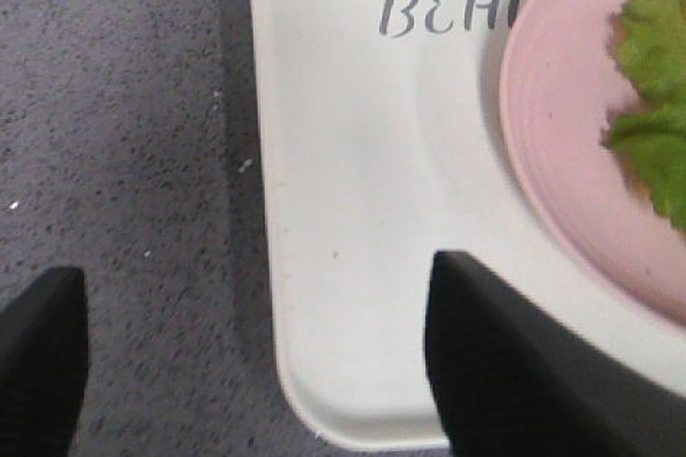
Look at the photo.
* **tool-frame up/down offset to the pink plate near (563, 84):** Down: 3 centimeters.
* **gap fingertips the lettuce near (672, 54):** 28 centimeters.
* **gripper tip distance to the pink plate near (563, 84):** 26 centimeters.
